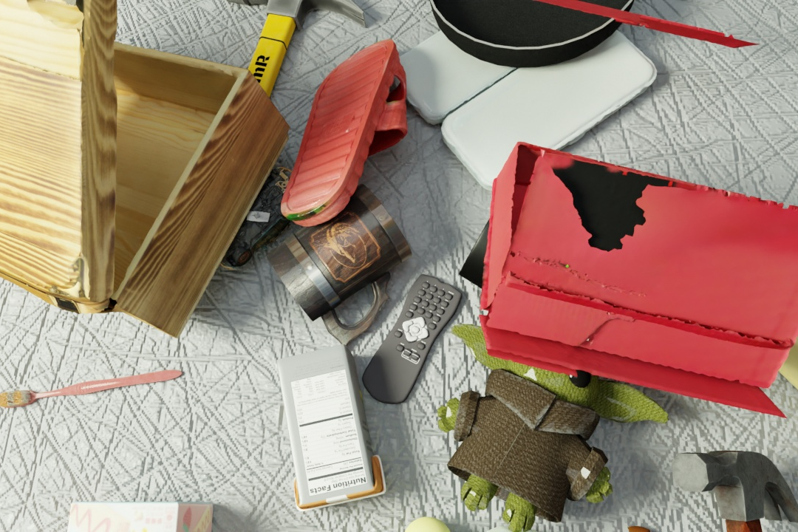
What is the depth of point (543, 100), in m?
0.653
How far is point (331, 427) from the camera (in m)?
0.552
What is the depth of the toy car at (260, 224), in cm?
65.4
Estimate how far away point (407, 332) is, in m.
0.606
